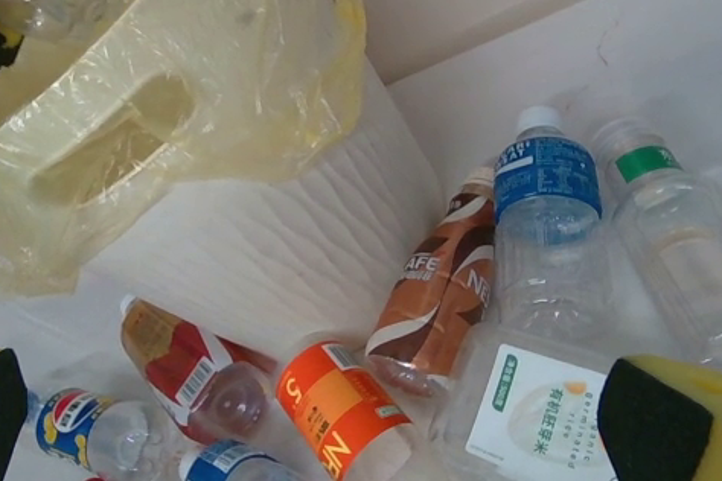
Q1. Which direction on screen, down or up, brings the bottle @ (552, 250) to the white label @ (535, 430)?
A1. down

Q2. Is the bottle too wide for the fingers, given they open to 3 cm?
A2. yes

